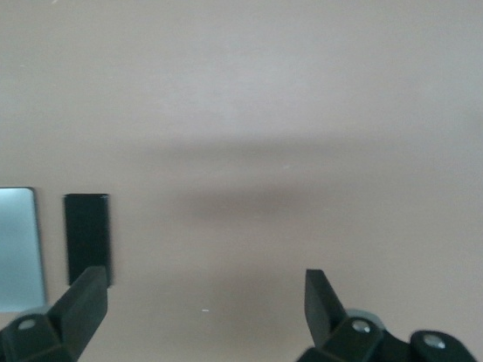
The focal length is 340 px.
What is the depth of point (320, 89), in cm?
52.1
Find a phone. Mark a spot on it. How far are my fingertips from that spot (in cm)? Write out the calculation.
Where the fingertips would meet: at (209, 276), depth ≈ 16.4 cm
Phone: at (86, 209), depth ≈ 54.8 cm
Forward = object depth - fingertip depth = 54.8 - 16.4 = 38.4 cm
Right of the fingertips ≈ -22.5 cm
Down from the fingertips ≈ 3.1 cm
Straight-line distance = √(forward² + right² + down²) = √(38.4² + (-22.5)² + 3.1²) = 44.6 cm
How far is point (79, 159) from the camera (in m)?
0.540
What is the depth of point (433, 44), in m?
0.510
